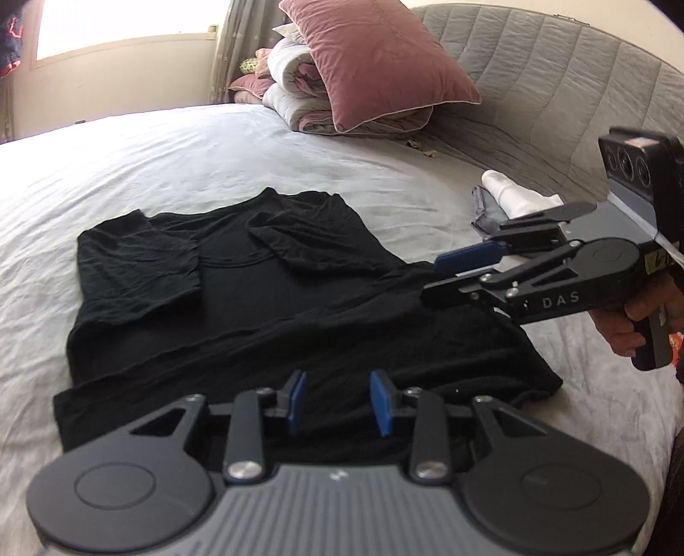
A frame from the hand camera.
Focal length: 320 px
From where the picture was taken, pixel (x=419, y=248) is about forty centimetres away.
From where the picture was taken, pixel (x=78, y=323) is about eighteen centimetres away.
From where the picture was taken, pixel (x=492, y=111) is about seventy-eight centimetres away.
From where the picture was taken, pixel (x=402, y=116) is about ninety-one centimetres away.
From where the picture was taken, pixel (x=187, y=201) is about thirty-nine centimetres away.
